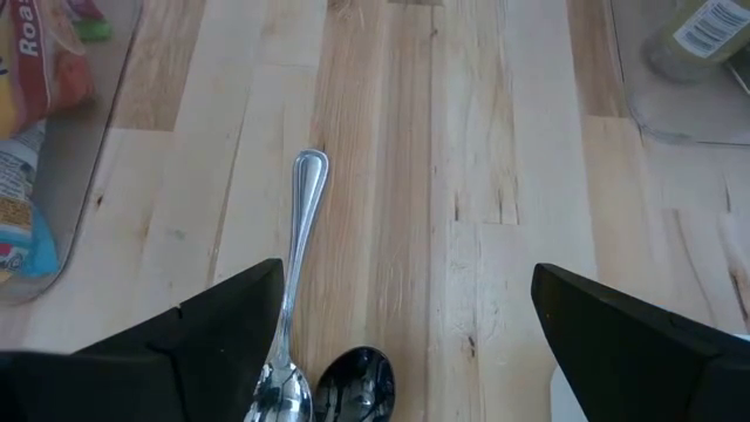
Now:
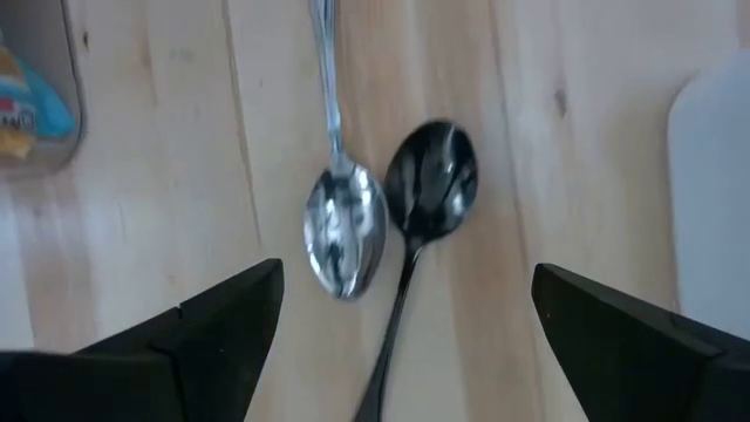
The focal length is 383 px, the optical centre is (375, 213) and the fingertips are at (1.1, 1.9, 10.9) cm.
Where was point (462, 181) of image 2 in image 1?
[376, 417]
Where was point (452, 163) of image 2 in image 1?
[371, 401]
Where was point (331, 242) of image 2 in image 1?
out of view
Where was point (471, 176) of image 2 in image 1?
[385, 414]
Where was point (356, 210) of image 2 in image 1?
[283, 415]
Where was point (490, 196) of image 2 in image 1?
out of view
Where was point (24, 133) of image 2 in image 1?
[7, 271]
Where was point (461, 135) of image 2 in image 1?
[386, 368]
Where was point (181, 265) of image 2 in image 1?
out of view
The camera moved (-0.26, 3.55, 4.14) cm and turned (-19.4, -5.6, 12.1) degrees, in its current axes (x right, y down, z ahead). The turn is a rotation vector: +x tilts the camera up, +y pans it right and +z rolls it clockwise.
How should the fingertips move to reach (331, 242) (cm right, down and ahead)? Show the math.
Same point in image 1: out of view, so can't triangulate
Estimated depth ~ 15.9 cm
Right of the camera = (x - centre x) * depth / focal length = (331 - 375) * 15.9 / 383 = -1.8 cm
Down from the camera = (y - centre y) * depth / focal length = (242 - 213) * 15.9 / 383 = 1.2 cm
Offset = (right, down, depth) - fingertips = (-1.8, 1.2, 15.9) - (1.1, 1.9, 10.9) = (-2.9, -0.7, 5.0) cm
Would the fingertips close on that exact spot? no
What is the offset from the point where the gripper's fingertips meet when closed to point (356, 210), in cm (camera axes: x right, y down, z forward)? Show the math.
Same point in image 1: (283, 415)
Lens distortion: small
Without the rotation = (283, 415) rotated by (19.4, 5.6, -12.1) degrees = (356, 278)
Disparity in y = 278 - 210 = 68 px
Pixels from centre = 278 - 213 = 65 px
Depth = (focal length * move down - pixels from centre * move ahead) / disparity = (383 * 3.55 - 65 * 4.14) / 68 = (1359.65 - 269.1) / 68 = 1090.55 / 68 = 16.0 cm
Right of the camera = (x - centre x) * depth / focal length = (356 - 375) * 16.0 / 383 = -0.8 cm
Down from the camera = (y - centre y) * depth / focal length = (210 - 213) * 16.0 / 383 = -0.1 cm
Offset = (right, down, depth) - fingertips = (-0.8, -0.1, 16.0) - (1.1, 1.9, 10.9) = (-1.9, -2.0, 5.1) cm
Would the fingertips close on that exact spot? no
